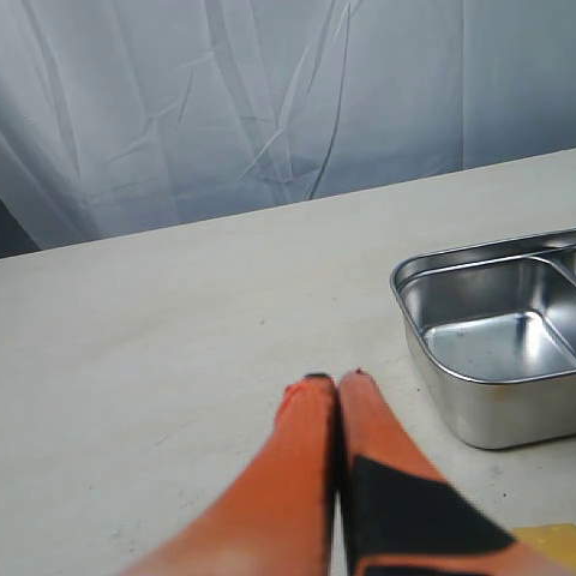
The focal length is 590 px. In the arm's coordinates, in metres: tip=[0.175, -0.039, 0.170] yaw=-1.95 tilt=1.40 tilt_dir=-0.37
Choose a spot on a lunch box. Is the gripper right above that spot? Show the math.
Lunch box: pixel (523, 414)
Spot straight below the gripper: below the picture
Gap right in the picture ≈ 0.098 m
Gap up in the picture ≈ 0.151 m
Picture right, in the arm's axes = (cos(yaw), sin(yaw)) = (cos(-1.95), sin(-1.95)) = (-0.370, -0.929)
Picture up, in the arm's axes = (-sin(yaw), cos(yaw)) = (0.929, -0.370)
Move = gap right · picture right + gap up · picture up = 0.098 · (-0.370, -0.929) + 0.151 · (0.929, -0.370) = (0.104, -0.147) m
Target = tip + move = (0.175, -0.039) + (0.104, -0.147) = (0.279, -0.186) m
Distance to move = √(0.104² + (-0.147)²) = 0.180 m
Lined up (within 0.02 m)? 0.180 ≥ 0.02, so no
